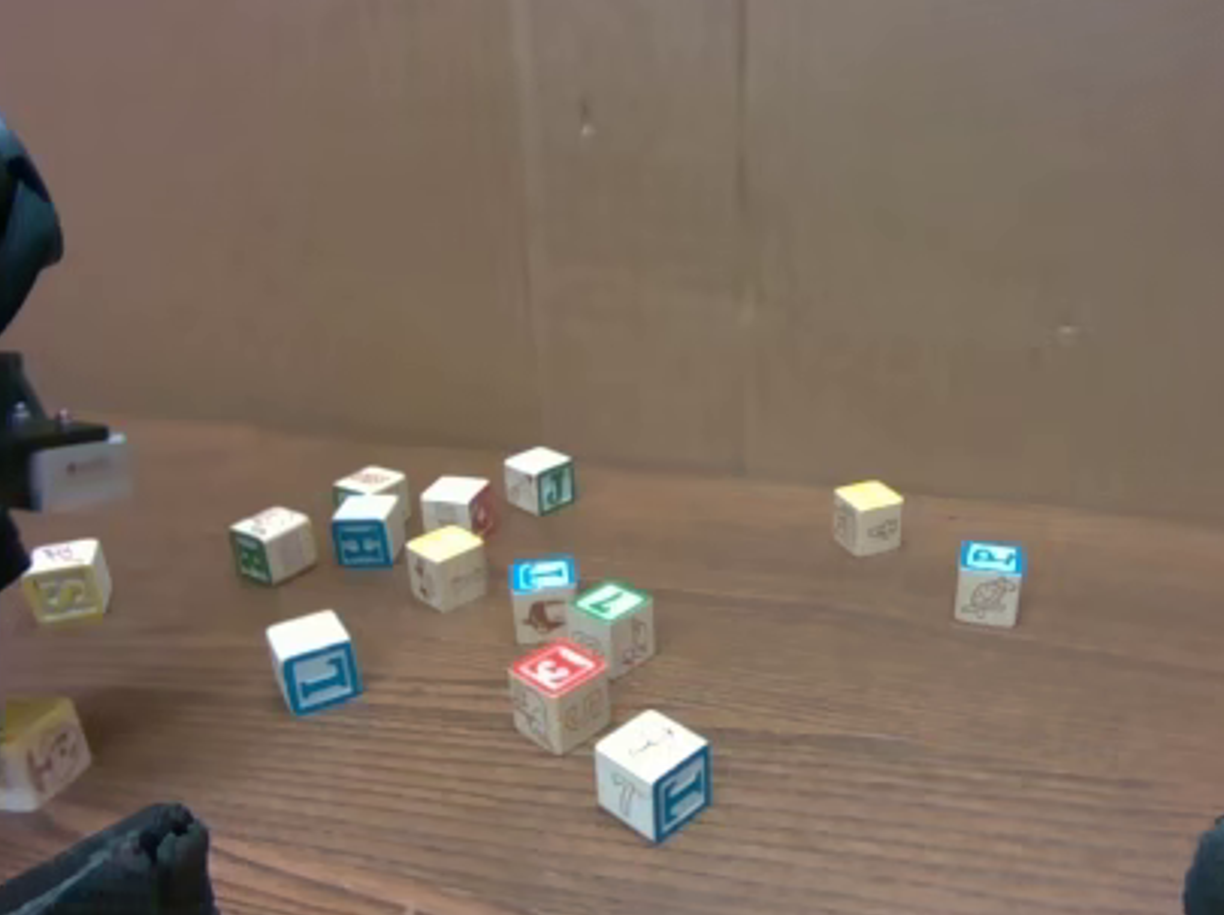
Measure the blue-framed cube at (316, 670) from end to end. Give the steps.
Real span ≈ 4.0 cm
Opposite edges: (302, 618), (327, 705)
Apparent span = √((327 - 302)² + (705 - 618)²) = 91 px
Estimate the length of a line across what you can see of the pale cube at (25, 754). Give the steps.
Real span ≈ 4.3 cm
Opposite edges: (25, 699), (25, 810)
Apparent span = 810 - 699 = 111 px
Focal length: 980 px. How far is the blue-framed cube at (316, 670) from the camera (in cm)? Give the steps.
Depth = focal length · real span / apparent span = 980 · 4.0 / 91 = 43.1 cm
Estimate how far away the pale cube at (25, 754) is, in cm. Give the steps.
Depth = focal length · real span / apparent span = 980 · 4.3 / 111 = 38.0 cm
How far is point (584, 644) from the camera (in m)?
0.448
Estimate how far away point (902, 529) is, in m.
0.581
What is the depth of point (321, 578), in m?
0.535
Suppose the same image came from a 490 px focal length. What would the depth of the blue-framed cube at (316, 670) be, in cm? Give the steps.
Depth = focal length · real span / apparent span = 490 · 4.0 / 91 = 21.5 cm
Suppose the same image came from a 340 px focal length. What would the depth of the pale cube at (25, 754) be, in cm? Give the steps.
Depth = focal length · real span / apparent span = 340 · 4.3 / 111 = 13.2 cm
